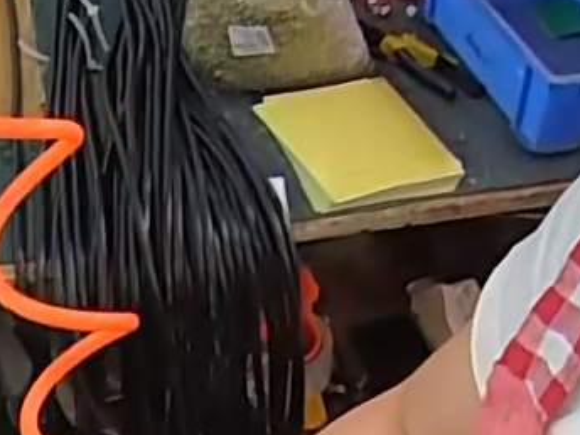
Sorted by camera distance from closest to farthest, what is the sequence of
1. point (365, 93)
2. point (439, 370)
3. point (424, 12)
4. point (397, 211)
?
point (439, 370) < point (397, 211) < point (365, 93) < point (424, 12)

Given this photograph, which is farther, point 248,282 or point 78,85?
point 78,85

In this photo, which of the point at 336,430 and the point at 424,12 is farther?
the point at 424,12

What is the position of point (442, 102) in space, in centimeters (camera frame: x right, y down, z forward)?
(14.8, -11.2, 95.1)

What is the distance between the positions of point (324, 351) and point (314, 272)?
0.389 ft

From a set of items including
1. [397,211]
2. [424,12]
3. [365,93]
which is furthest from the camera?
[424,12]

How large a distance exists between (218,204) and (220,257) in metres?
0.045

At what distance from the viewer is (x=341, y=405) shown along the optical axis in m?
1.177

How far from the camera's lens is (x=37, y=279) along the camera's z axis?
784 mm

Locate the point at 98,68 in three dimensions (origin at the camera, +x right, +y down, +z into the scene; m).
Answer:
(-0.194, -0.151, 0.992)

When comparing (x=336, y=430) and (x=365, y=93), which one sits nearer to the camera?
(x=336, y=430)

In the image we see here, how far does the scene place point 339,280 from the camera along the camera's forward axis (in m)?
1.273

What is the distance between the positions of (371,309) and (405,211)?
519 millimetres

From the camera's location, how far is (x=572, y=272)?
29.9cm

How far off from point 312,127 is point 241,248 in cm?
14.0

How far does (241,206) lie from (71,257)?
14.7 cm

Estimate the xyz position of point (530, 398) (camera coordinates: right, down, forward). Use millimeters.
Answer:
(74, 55, 307)

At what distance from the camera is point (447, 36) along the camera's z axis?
103.3cm

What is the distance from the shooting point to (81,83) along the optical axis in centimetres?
99.9

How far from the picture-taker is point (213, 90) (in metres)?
0.953

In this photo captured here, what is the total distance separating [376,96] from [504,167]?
141mm

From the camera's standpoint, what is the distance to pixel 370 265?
50.53 inches

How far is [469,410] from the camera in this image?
1.456 ft
